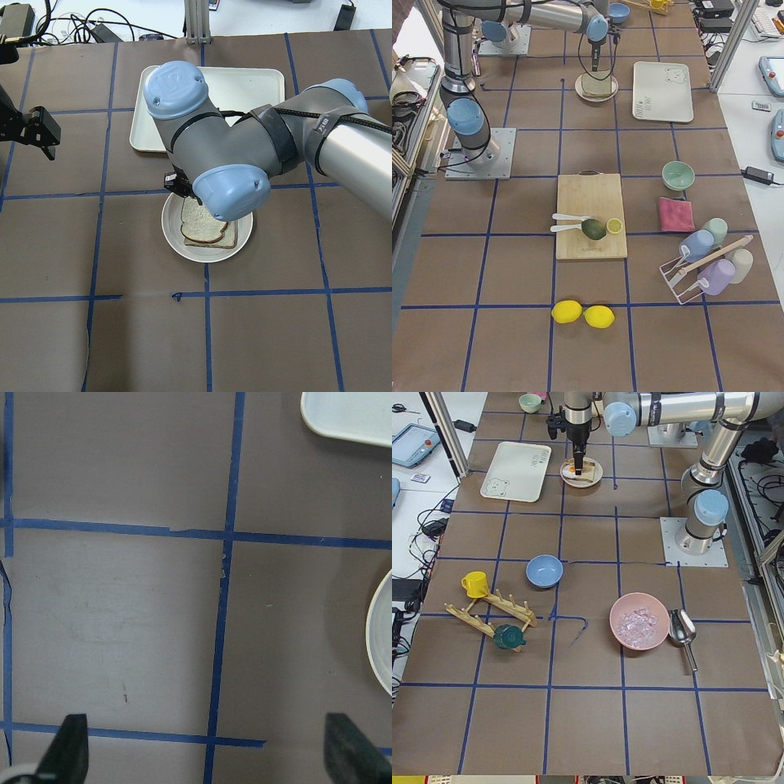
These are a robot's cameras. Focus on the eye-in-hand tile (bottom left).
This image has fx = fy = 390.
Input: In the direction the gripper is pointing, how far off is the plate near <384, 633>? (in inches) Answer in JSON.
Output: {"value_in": 10.4}
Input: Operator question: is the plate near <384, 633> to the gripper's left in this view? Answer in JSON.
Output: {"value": false}
